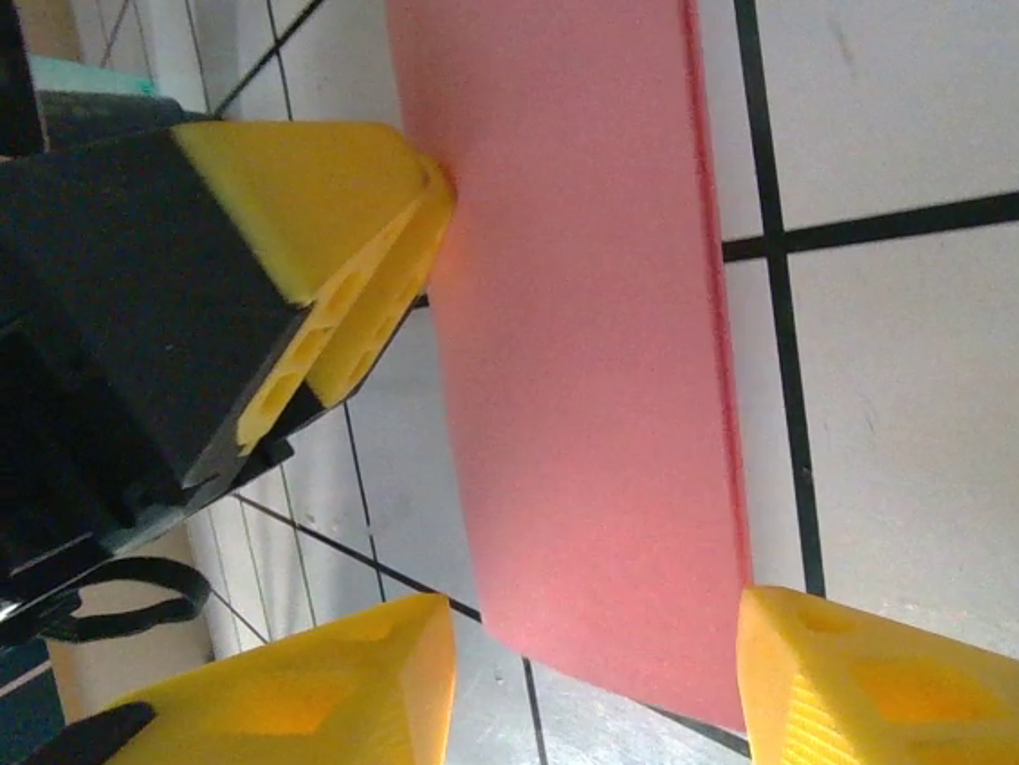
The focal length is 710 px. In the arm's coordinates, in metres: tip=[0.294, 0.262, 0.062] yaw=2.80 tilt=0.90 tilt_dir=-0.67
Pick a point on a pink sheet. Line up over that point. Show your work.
Pink sheet: pixel (543, 40)
Spot straight below the gripper: (807, 522)
Error right in the picture ≈ -0.063 m
Error up in the picture ≈ 0.089 m
Picture right, in the arm's axes = (cos(yaw), sin(yaw)) = (cos(2.80), sin(2.80)) = (-0.942, 0.335)
Picture up, in the arm's axes = (-sin(yaw), cos(yaw)) = (-0.335, -0.942)
Move = error right × picture right + error up × picture up = -0.063 × (-0.942, 0.335) + 0.089 × (-0.335, -0.942) = (0.030, -0.105) m
Goal = tip + move = (0.294, 0.262) + (0.030, -0.105) = (0.324, 0.157) m
Length of the move = √(0.030² + (-0.105)²) = 0.109 m
Lined up already (within 0.02 m)? 0.109 ≥ 0.02, so no
